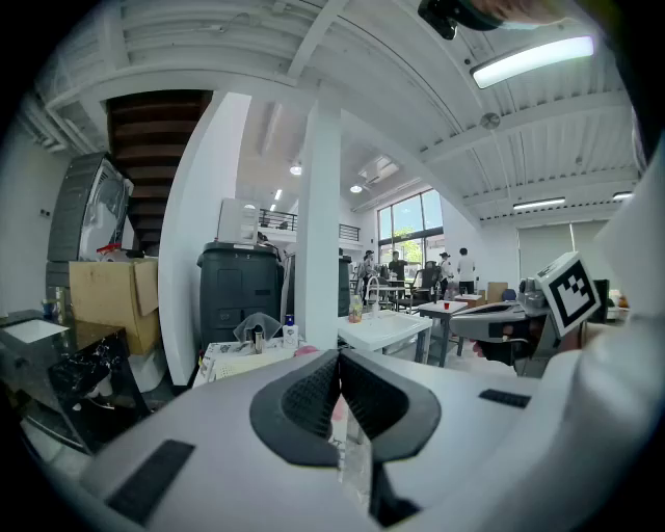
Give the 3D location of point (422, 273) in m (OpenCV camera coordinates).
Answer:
(1.521, 0.071, 2.543)

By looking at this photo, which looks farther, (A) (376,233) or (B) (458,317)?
(A) (376,233)

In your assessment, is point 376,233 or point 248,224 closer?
point 248,224

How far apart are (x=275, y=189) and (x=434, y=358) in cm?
618.0

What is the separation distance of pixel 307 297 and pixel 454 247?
5012 millimetres

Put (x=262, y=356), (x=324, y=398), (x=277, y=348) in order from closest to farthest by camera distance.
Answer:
(x=324, y=398) < (x=262, y=356) < (x=277, y=348)

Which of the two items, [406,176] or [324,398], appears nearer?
[324,398]

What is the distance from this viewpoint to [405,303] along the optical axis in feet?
7.14

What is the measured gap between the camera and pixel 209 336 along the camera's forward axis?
0.81 meters

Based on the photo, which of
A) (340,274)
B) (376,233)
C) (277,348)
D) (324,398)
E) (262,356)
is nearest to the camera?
(324,398)

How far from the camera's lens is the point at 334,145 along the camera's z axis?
3.110ft

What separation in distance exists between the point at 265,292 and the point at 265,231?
529.0 cm

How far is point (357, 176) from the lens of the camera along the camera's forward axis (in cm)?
511.3

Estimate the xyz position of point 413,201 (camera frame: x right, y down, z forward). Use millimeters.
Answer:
(3017, -2679, 5462)

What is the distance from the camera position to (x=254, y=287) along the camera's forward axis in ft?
3.28

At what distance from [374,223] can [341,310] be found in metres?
5.97

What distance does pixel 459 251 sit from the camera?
3.75 meters

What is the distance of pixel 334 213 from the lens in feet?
3.07

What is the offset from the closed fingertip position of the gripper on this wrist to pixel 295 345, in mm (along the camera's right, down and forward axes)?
(-202, 317, 601)

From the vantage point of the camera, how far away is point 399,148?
1490 mm

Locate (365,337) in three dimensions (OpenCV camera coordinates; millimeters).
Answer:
(163, 370, 814)

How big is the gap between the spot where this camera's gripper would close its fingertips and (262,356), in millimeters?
666

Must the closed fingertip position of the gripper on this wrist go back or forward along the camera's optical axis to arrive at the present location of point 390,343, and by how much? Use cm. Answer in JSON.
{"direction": "forward", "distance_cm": 67.9}

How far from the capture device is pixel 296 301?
0.99 meters

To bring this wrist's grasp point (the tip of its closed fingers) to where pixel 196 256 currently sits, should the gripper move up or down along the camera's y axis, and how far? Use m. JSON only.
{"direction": "up", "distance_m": 0.168}

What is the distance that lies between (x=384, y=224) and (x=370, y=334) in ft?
21.18

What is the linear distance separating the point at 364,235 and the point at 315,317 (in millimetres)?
6452
